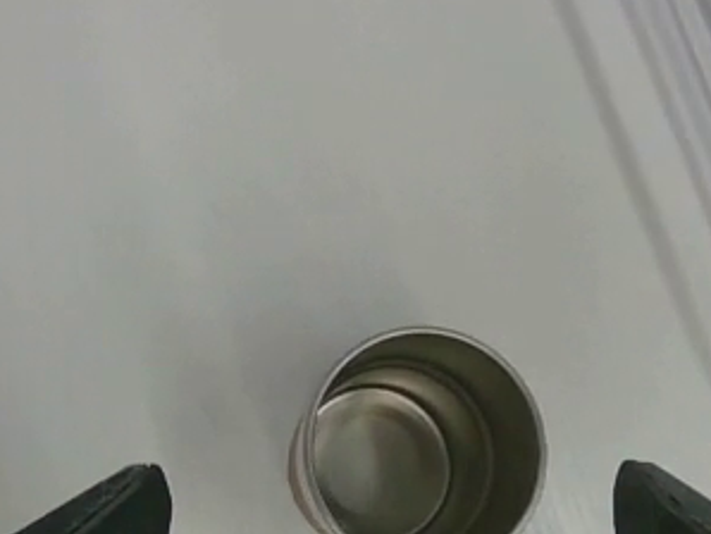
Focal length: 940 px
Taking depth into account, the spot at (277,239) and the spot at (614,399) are 15.6 centimetres apart.
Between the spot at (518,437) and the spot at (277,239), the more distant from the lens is the spot at (277,239).
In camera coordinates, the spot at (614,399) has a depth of 38.9 centimetres.
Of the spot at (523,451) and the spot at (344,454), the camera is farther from the spot at (344,454).
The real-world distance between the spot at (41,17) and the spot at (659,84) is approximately 27.0 centimetres.
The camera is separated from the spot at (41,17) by 38.6 centimetres.
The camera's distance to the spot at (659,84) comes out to 43.5 centimetres.
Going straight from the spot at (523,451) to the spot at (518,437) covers 0.5 centimetres.
